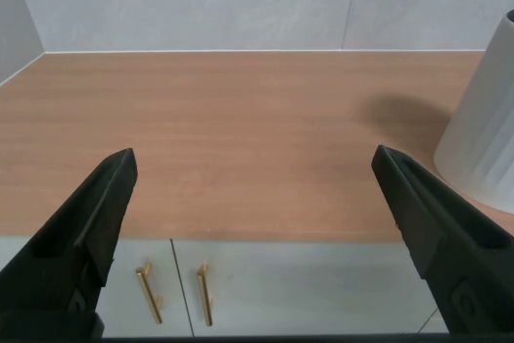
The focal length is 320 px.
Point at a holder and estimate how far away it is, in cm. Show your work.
Position in the image: (498, 110)
Edges: (490, 39), (490, 206)
Apparent span = 206 − 39 = 167 px
Actual span ≈ 19.9 cm
Depth = focal length × actual span / apparent span = 320 × 19.9 / 167 = 38.1 cm
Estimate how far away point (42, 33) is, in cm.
82.2
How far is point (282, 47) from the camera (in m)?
0.85
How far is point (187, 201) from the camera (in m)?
0.40
